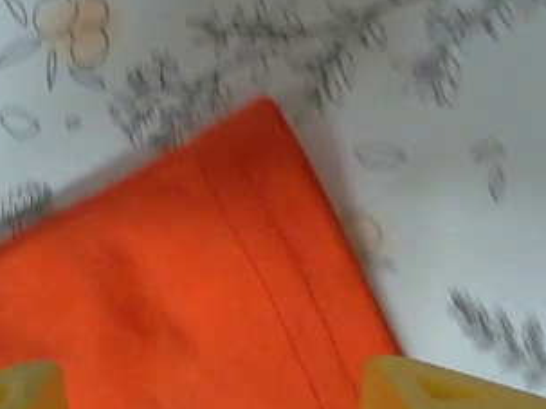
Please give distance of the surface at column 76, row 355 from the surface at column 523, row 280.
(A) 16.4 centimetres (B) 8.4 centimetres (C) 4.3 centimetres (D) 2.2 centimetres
(B) 8.4 centimetres

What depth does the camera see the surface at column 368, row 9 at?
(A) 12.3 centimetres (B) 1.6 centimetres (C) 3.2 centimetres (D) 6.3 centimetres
(A) 12.3 centimetres

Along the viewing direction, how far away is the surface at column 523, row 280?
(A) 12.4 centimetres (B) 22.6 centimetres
(A) 12.4 centimetres

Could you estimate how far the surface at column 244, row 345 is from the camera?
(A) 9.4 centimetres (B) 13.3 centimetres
(B) 13.3 centimetres

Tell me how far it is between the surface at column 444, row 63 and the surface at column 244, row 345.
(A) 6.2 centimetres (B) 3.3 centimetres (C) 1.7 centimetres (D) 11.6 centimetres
(A) 6.2 centimetres

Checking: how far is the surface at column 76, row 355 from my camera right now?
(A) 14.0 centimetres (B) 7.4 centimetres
(A) 14.0 centimetres

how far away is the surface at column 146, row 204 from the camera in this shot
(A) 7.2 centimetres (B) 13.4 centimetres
(B) 13.4 centimetres

